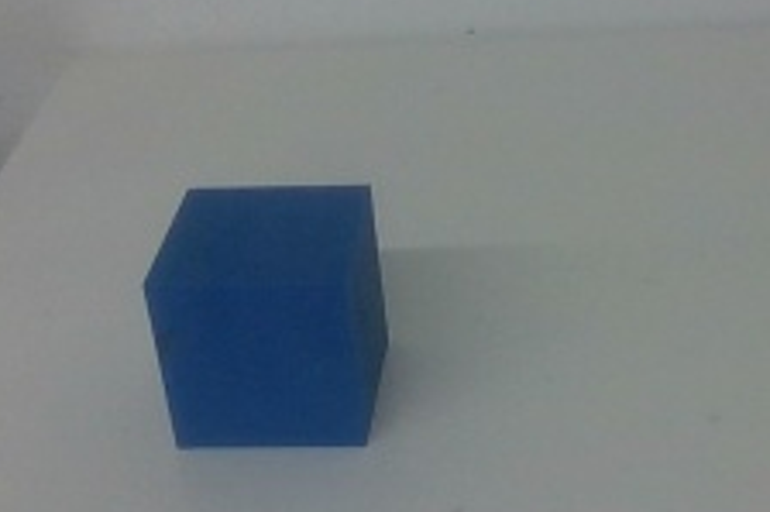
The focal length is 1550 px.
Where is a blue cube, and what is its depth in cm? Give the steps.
Pixel: (262, 283)
Edge pixels: (263, 190), (268, 445)
Size in the image = √((268 - 263)² + (445 - 190)²) = 255 px
Physical size ≈ 6.5 cm
Distance = focal length · physical size / size in the image = 1550 · 6.5 / 255 = 39.5 cm
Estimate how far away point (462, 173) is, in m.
0.528
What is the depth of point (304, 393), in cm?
38.1
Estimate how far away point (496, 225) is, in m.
0.494
